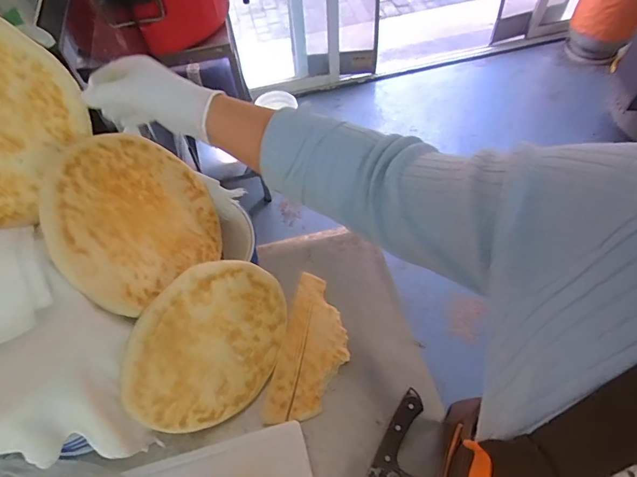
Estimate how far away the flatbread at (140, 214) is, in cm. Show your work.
Opposite edges: (72, 146), (170, 283)
Actual size ≈ 22.6 cm
Size in pixels = √((170 - 72)² + (283 - 146)²) = 168 px
Focal length ≈ 420 px
Distance = focal length × actual size / size in pixels = 420 × 22.6 / 168 = 56.5 cm
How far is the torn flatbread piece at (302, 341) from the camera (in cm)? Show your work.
Opposite edges: (316, 276), (273, 424)
Actual size ≈ 26.4 cm
Size in pixels = √((316 - 273)² + (424 - 276)²) = 154 px
Distance = focal length × actual size / size in pixels = 420 × 26.4 / 154 = 72.0 cm
